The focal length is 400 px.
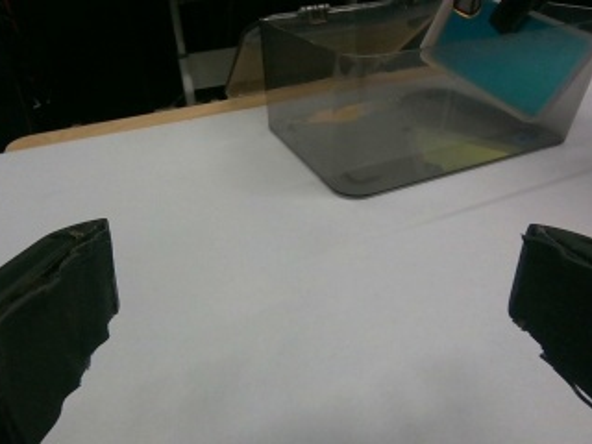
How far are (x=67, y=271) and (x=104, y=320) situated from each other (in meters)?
0.017

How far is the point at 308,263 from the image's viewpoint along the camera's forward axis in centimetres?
23.5

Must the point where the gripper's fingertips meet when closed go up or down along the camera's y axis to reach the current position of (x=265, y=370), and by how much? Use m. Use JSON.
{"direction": "down", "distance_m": 0.060}

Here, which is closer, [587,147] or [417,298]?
[417,298]

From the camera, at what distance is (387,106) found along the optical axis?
0.251 meters

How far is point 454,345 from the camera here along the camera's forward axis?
18.9 centimetres

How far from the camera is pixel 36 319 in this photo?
2.44 inches

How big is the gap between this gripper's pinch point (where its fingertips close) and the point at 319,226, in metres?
0.151

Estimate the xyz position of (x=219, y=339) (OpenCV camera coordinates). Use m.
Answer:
(-0.037, 0.057, 0.192)

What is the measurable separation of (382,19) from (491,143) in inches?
7.17

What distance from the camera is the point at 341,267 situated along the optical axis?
232 mm

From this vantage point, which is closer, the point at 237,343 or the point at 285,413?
the point at 285,413

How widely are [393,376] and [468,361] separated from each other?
0.036 m

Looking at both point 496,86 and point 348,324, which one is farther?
point 496,86

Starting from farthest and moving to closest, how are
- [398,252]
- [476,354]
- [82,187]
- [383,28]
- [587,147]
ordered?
[383,28]
[587,147]
[82,187]
[398,252]
[476,354]

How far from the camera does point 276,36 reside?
311 millimetres

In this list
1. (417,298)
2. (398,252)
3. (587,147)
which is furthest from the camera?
(587,147)

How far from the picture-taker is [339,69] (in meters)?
0.239

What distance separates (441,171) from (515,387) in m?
0.170

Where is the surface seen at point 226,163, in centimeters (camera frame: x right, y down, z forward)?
(-5.9, -4.9, 33.6)

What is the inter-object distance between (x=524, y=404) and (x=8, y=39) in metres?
1.613

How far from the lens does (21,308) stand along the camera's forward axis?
59 mm

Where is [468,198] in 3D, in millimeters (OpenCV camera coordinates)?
(120, -16, 286)

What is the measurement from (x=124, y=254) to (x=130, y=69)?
1535 millimetres

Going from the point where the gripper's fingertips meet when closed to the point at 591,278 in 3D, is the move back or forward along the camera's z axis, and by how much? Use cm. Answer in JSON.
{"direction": "back", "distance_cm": 3.9}

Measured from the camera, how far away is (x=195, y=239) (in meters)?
0.255

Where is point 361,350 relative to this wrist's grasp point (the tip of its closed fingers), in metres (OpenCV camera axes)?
(0.026, 0.053, 0.074)
